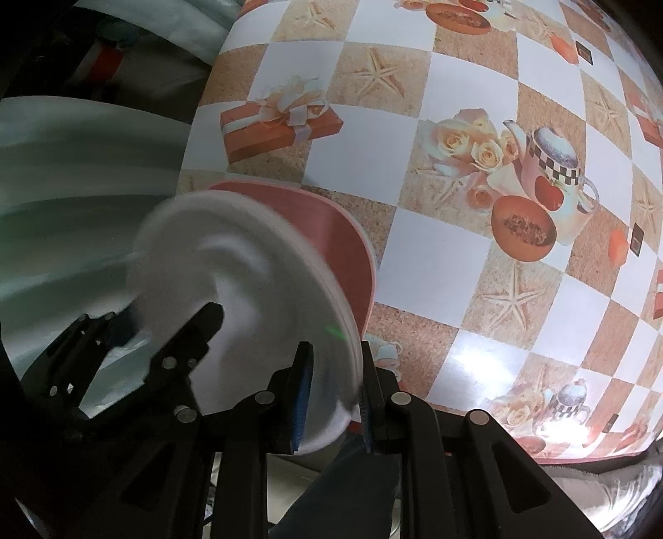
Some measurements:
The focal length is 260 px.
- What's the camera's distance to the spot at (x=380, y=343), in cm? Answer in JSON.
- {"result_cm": 21.6}
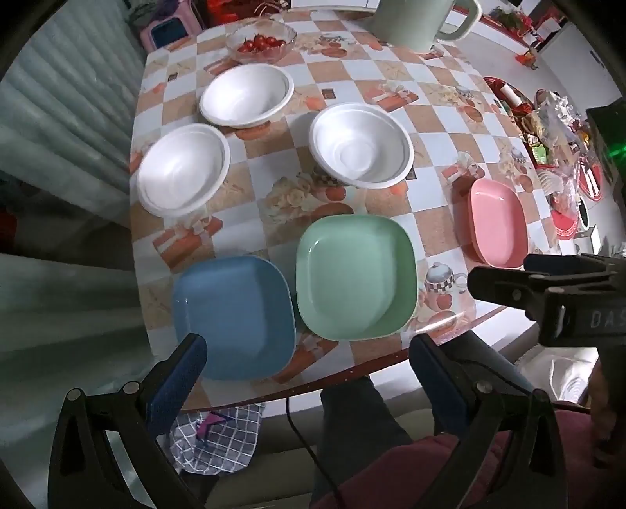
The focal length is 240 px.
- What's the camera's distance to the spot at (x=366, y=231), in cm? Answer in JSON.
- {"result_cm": 30.5}
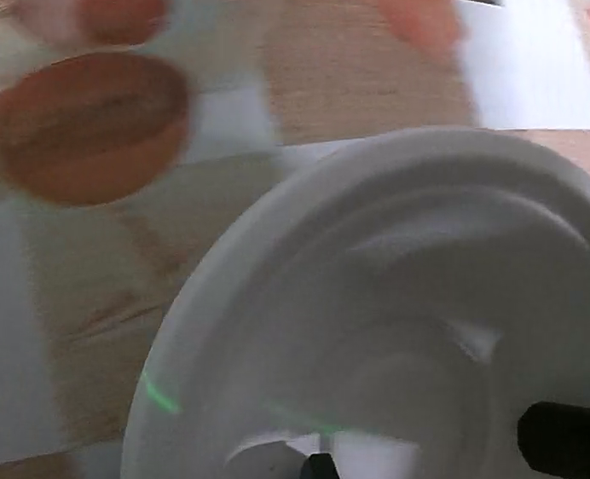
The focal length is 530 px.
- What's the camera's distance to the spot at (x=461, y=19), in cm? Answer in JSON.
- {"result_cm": 15.6}
